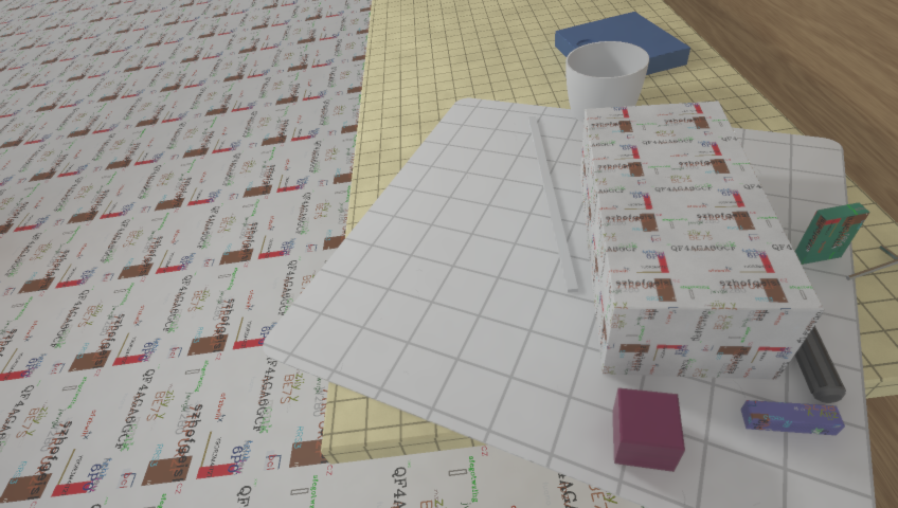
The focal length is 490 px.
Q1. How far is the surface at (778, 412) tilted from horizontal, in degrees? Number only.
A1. 0

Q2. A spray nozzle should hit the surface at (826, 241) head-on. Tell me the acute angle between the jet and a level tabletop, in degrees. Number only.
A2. 0

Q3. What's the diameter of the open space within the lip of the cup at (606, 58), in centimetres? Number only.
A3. 9.0

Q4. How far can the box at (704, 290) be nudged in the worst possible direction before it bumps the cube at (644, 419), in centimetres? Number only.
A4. 3.0

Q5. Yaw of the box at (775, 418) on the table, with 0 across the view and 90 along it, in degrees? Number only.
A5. 8

